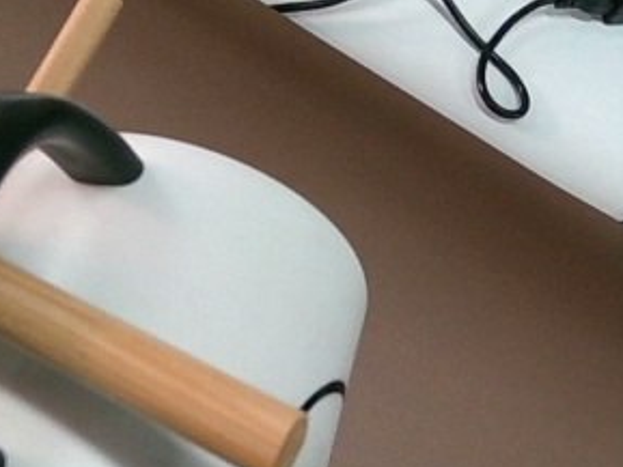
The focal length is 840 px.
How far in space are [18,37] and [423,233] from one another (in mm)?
258

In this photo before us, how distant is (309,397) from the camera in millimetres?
152

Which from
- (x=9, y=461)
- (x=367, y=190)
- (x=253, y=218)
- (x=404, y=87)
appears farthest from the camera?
(x=404, y=87)

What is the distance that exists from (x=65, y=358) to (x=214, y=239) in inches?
1.64

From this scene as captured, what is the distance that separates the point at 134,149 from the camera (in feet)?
0.476

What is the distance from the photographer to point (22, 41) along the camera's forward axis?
477 mm

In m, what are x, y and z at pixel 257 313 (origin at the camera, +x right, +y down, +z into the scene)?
(-0.009, 0.014, 0.147)

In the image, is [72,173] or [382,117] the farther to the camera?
[382,117]

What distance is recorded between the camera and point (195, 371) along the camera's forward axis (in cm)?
10.6

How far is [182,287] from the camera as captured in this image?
13.9cm

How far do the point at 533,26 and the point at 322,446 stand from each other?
48.0 centimetres

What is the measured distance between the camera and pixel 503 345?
47.4 centimetres

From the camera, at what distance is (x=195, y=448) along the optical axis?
0.458 feet

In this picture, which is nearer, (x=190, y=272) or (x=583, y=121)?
(x=190, y=272)

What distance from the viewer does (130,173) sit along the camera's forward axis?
0.141m

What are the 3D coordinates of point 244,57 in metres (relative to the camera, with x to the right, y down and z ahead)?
(-0.040, -0.107, 0.505)

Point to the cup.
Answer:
(145, 310)

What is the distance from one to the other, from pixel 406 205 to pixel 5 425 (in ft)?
1.238
